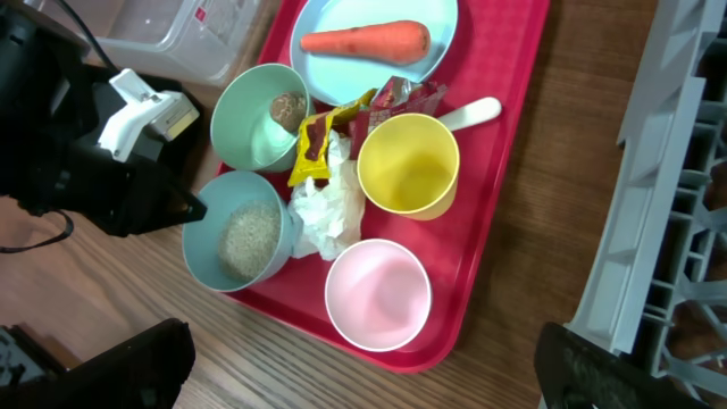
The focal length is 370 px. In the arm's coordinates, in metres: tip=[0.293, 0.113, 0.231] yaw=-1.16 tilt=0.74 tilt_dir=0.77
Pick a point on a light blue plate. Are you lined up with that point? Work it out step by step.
Light blue plate: pixel (339, 77)
Where the gripper would land if it went straight down: (445, 312)
Error right in the picture ≈ -0.104 m
Error up in the picture ≈ 0.247 m
Picture right, in the arm's axes = (cos(yaw), sin(yaw)) = (cos(-1.16), sin(-1.16)) = (0.399, -0.917)
Picture up, in the arm's axes = (-sin(yaw), cos(yaw)) = (0.917, 0.399)
Move = error right · picture right + error up · picture up = -0.104 · (0.399, -0.917) + 0.247 · (0.917, 0.399) = (0.185, 0.194) m
New position = tip + move = (0.293, 0.113) + (0.185, 0.194) = (0.478, 0.307) m
Distance to move = √(0.185² + 0.194²) = 0.268 m
Lined up (within 0.02 m)? 0.268 ≥ 0.02, so no
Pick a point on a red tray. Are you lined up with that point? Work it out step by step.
Red tray: pixel (485, 67)
Where the gripper would land if it went straight down: (445, 312)
Error right in the picture ≈ 0.049 m
Error up in the picture ≈ 0.228 m
Picture right, in the arm's axes = (cos(yaw), sin(yaw)) = (cos(-1.16), sin(-1.16)) = (0.399, -0.917)
Picture up, in the arm's axes = (-sin(yaw), cos(yaw)) = (0.917, 0.399)
Move = error right · picture right + error up · picture up = 0.049 · (0.399, -0.917) + 0.228 · (0.917, 0.399) = (0.229, 0.046) m
New position = tip + move = (0.293, 0.113) + (0.229, 0.046) = (0.522, 0.159) m
Distance to move = √(0.229² + 0.046²) = 0.234 m
Lined up (within 0.02 m)? 0.234 ≥ 0.02, so no
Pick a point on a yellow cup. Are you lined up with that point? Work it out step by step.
Yellow cup: pixel (410, 151)
Where the gripper would land if it went straight down: (445, 312)
Error right in the picture ≈ -0.019 m
Error up in the picture ≈ 0.132 m
Picture right, in the arm's axes = (cos(yaw), sin(yaw)) = (cos(-1.16), sin(-1.16)) = (0.399, -0.917)
Picture up, in the arm's axes = (-sin(yaw), cos(yaw)) = (0.917, 0.399)
Move = error right · picture right + error up · picture up = -0.019 · (0.399, -0.917) + 0.132 · (0.917, 0.399) = (0.113, 0.070) m
New position = tip + move = (0.293, 0.113) + (0.113, 0.070) = (0.406, 0.183) m
Distance to move = √(0.113² + 0.070²) = 0.133 m
Lined up (within 0.02 m)? 0.133 ≥ 0.02, so no
